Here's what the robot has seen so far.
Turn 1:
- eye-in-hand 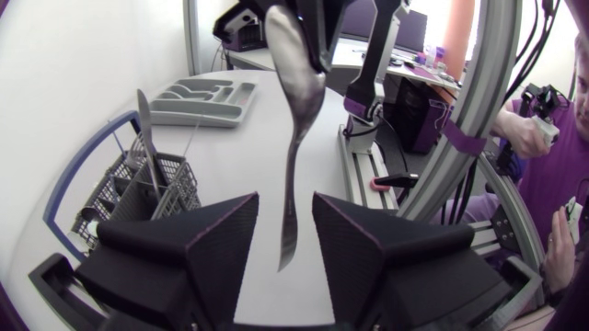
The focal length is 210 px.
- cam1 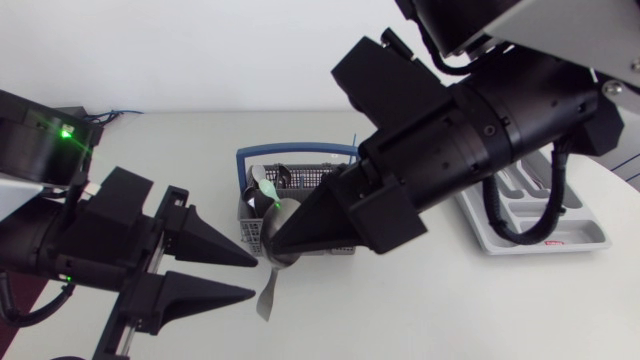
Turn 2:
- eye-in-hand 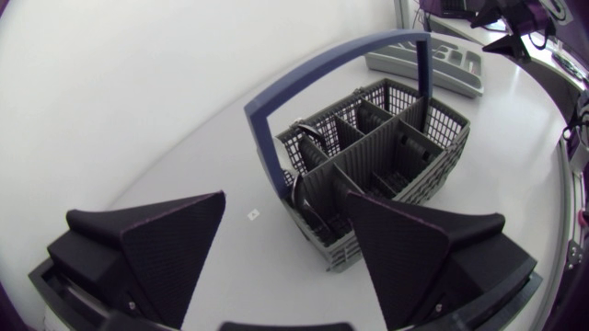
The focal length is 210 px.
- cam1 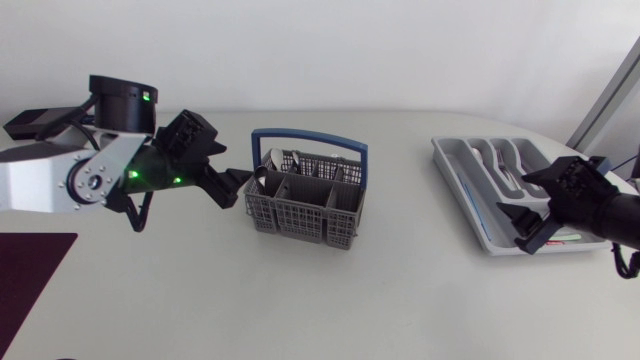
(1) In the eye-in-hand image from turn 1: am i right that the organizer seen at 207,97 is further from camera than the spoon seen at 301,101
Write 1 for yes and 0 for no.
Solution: 1
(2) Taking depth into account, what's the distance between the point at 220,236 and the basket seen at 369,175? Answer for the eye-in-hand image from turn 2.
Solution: roughly 24.6 centimeters
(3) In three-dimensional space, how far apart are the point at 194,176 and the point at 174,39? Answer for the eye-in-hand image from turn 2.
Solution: Roughly 37.2 centimeters in a straight line.
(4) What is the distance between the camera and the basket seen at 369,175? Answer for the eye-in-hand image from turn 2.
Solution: 24.4 centimeters from the camera.
